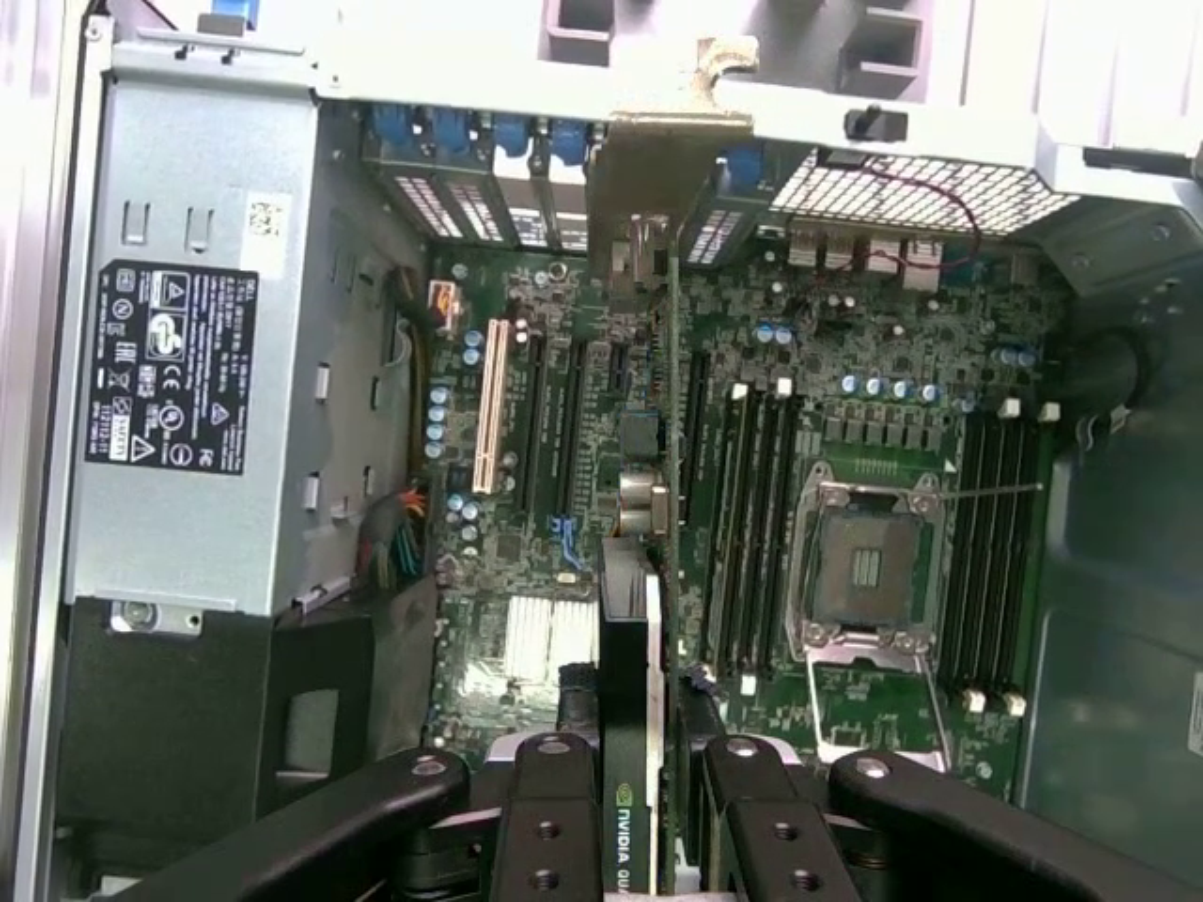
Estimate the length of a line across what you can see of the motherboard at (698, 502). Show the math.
Real size ≈ 31.1 cm
Edge pixels: (428, 484), (1039, 525)
Apparent size = √((1039 − 428)² + (525 − 484)²) = 612 px
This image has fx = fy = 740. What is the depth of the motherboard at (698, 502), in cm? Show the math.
Depth = focal length × real size ÷ apparent size = 740 × 31.1 ÷ 612 = 37.6 cm
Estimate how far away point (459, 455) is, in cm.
37.5
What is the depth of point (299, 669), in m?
0.24
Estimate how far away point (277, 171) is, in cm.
23.0
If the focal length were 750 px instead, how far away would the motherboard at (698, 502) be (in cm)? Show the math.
Depth = focal length × real size ÷ apparent size = 750 × 31.1 ÷ 612 = 38.1 cm
